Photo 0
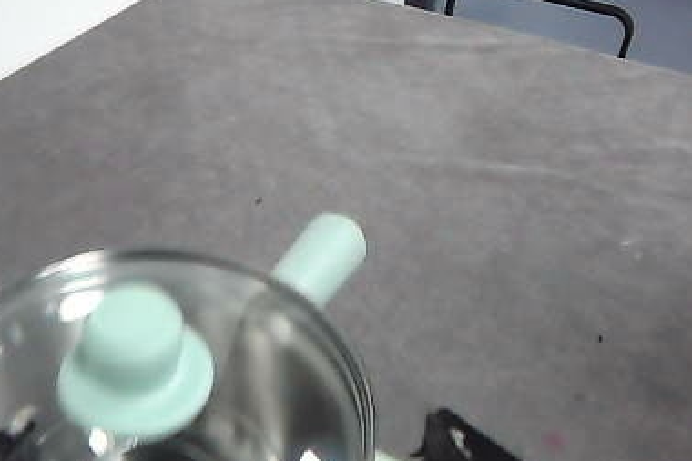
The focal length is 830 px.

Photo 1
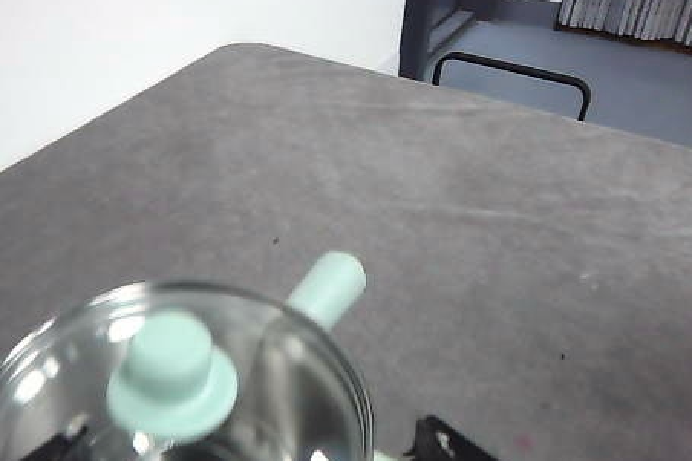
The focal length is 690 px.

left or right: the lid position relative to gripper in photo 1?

left

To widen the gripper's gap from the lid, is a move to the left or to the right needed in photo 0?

right

